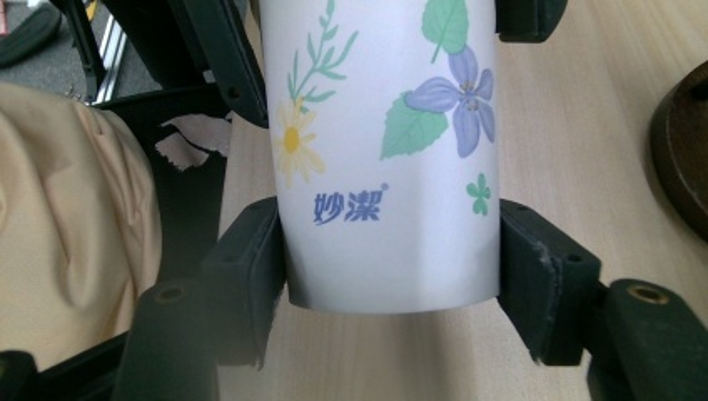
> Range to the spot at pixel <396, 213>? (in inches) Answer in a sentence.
The spot at pixel <396, 213> has a depth from the camera of 2.5 inches.
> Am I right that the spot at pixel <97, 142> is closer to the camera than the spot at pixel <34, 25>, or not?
Yes
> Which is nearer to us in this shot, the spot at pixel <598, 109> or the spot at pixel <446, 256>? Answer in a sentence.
Between the spot at pixel <598, 109> and the spot at pixel <446, 256>, the one that comes first in depth is the spot at pixel <446, 256>.
